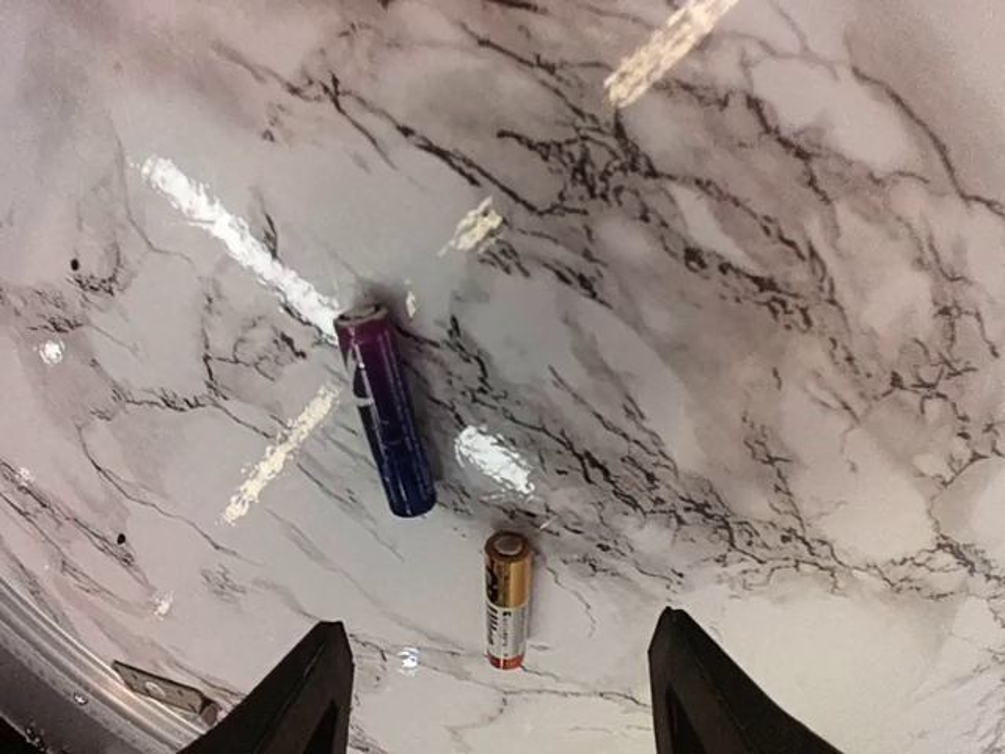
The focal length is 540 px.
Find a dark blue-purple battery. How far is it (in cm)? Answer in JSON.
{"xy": [387, 410], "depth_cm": 9.6}
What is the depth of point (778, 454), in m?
0.10
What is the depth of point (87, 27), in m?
0.08
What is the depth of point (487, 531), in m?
0.12
